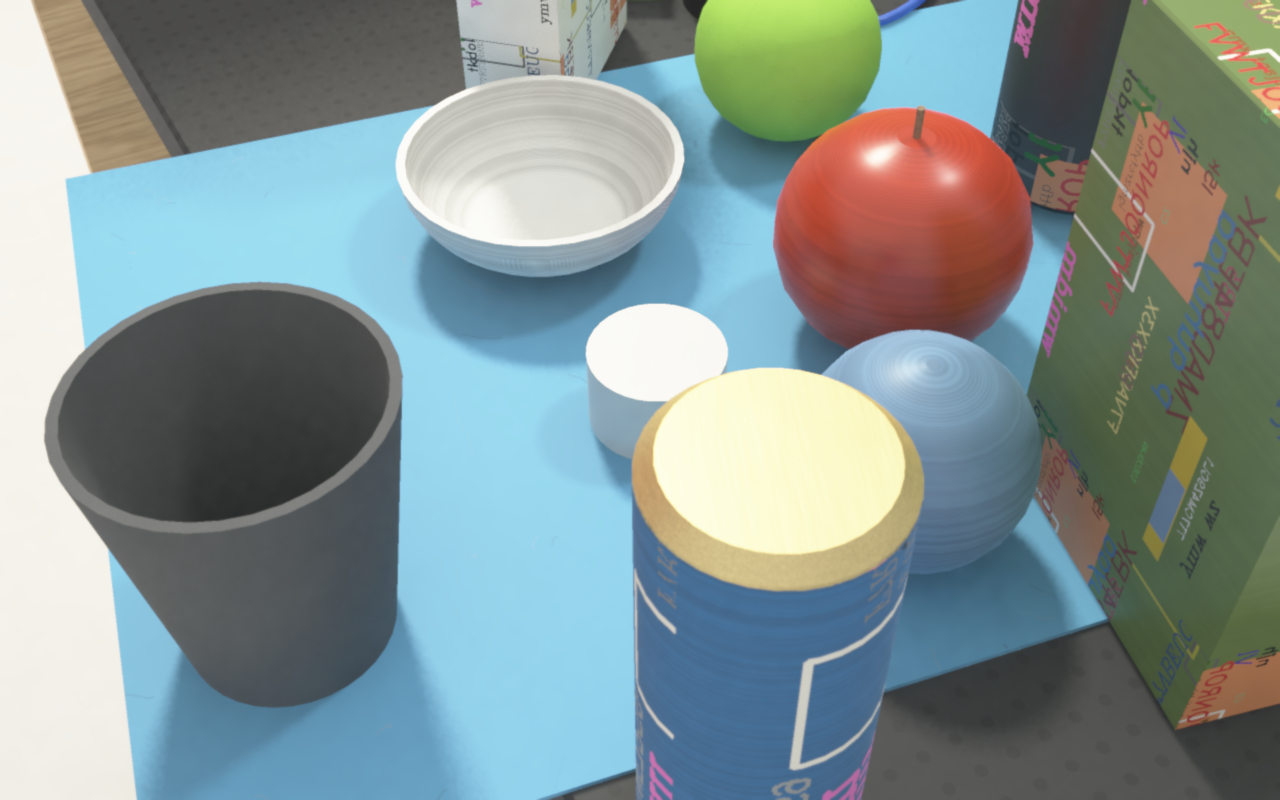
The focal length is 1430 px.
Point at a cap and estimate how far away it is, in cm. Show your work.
Pixel: (646, 367)
Edges: (589, 415), (700, 314)
Size in the image = sqrt((700 - 589)^2 + (415 - 314)^2) = 150 px
True size: about 4.6 cm
Distance = focal length * true size / size in the image = 1430 * 4.6 / 150 = 43.9 cm
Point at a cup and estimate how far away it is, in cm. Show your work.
Pixel: (240, 445)
Edges: (149, 306), (389, 637)
Size in the image = sqrt((389 - 149)^2 + (637 - 306)^2) = 409 px
True size: about 10.6 cm
Distance = focal length * true size / size in the image = 1430 * 10.6 / 409 = 37.1 cm
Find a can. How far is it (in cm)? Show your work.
Pixel: (766, 585)
Edges: (633, 584), (905, 584)
Size in the image = 905 - 633 = 272 px
True size: about 5.0 cm
Distance = focal length * true size / size in the image = 1430 * 5.0 / 272 = 26.3 cm
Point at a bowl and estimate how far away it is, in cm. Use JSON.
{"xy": [540, 173], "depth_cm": 53.2}
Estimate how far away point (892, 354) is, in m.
0.38
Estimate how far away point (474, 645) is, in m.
0.39
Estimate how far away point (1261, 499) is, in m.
0.31
